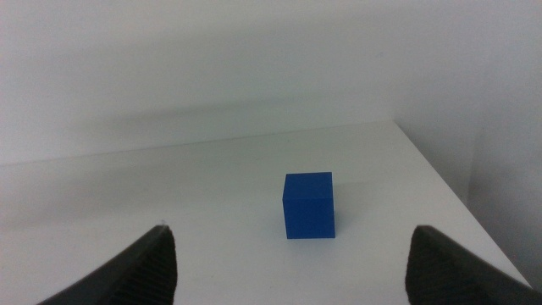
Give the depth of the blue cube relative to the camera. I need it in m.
0.370 meters.
